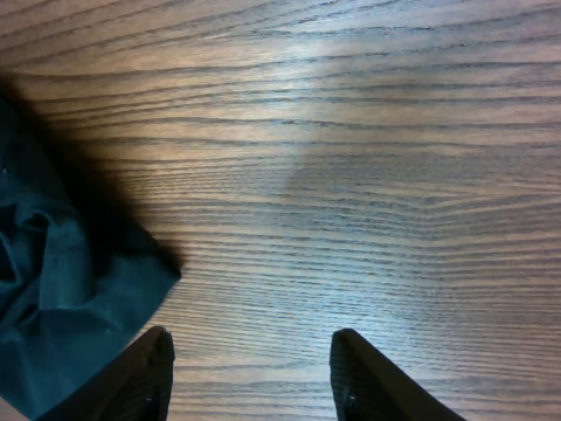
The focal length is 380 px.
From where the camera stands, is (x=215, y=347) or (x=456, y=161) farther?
(x=215, y=347)

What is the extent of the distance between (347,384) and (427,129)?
0.110 metres

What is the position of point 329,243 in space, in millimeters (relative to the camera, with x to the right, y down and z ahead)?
(22, 16, 180)

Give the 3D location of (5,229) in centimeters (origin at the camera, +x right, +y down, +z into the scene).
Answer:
(-12.0, 0.8, 15.5)

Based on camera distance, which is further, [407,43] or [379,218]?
[379,218]

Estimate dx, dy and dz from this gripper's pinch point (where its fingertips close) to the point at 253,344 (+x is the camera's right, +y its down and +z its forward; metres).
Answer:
(-0.007, 0.039, 0.114)

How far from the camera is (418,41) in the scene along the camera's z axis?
0.477ft

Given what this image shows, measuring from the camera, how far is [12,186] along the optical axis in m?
0.145

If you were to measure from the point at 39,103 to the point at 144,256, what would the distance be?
0.313ft

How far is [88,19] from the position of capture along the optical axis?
0.541 feet

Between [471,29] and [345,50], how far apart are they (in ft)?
0.146

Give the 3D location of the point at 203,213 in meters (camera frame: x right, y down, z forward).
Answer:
(-0.038, 0.001, 0.187)

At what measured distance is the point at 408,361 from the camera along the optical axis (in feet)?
0.633

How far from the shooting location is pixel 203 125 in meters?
0.171

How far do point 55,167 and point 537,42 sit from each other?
0.201 m

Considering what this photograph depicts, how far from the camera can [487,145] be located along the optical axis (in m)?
0.153

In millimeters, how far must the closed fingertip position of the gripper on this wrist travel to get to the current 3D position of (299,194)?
91

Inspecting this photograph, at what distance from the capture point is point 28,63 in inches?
6.98

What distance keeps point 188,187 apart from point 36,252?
0.076 meters

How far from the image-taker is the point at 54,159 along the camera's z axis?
0.188 m

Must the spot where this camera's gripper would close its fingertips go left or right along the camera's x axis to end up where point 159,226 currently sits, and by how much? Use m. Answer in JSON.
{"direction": "left", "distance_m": 0.056}

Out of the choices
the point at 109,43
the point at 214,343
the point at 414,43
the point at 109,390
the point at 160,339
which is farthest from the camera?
the point at 214,343

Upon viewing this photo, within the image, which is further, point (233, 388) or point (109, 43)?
point (233, 388)

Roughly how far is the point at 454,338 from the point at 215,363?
5.00 inches

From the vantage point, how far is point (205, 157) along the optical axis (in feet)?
0.580

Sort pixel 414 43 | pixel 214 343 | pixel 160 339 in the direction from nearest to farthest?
pixel 160 339, pixel 414 43, pixel 214 343

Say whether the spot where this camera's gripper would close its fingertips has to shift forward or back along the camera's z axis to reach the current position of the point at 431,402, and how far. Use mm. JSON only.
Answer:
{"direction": "back", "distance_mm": 34}
